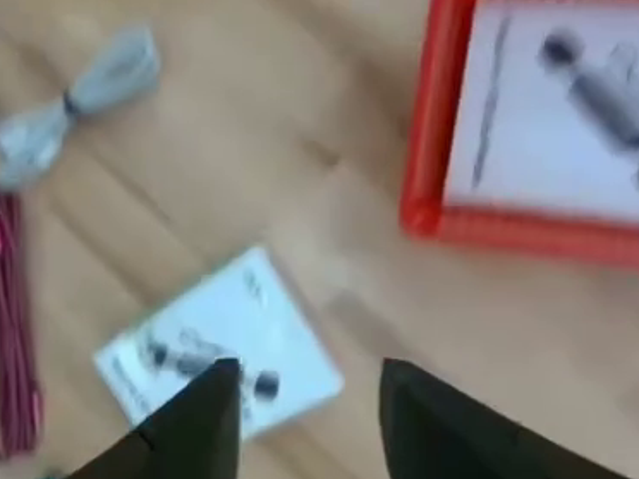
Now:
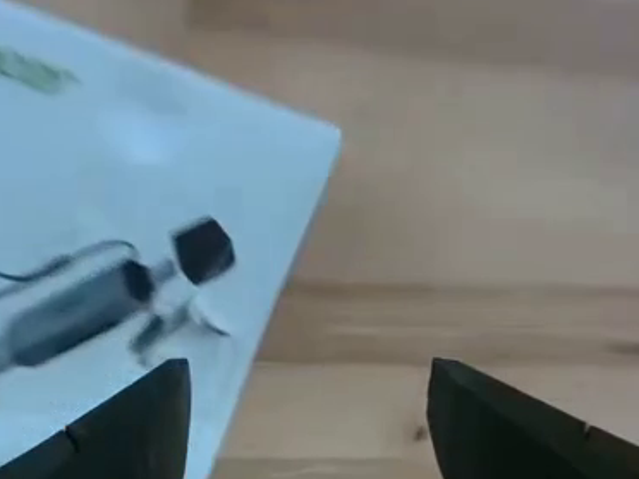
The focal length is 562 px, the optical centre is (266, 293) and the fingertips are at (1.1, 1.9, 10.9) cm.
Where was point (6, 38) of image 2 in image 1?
[259, 278]
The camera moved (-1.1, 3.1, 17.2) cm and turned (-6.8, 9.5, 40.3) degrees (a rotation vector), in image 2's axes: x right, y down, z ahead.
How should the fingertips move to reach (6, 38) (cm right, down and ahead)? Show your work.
In image 1: (259, 278)
Lens distortion: small
With the camera's turn undone = (259, 278) rotated by (6.8, -9.5, -40.3) degrees = (141, 256)
Parallax in y = 256 − 38 = 218 px
Pixels from centre = 256 − 293 = -37 px
Depth = (focal length × move down − pixels from centre × move ahead) ÷ parallax = (562 × 3.1 − (-37) × 17.2) ÷ 218 = (1742.2 − (-636.4)) ÷ 218 = 2378.6 ÷ 218 = 10.9 cm
Right of the camera = (x − centre x) × depth ÷ focal length = (6 − 266) × 10.9 ÷ 562 = -5.0 cm
Down from the camera = (y − centre y) × depth ÷ focal length = (38 − 293) × 10.9 ÷ 562 = -4.9 cm
Offset = (right, down, depth) − fingertips = (-5.0, -4.9, 10.9) − (1.1, 1.9, 10.9) = (-6.1, -6.8, 0.0) cm
Would the fingertips close on that exact spot? no
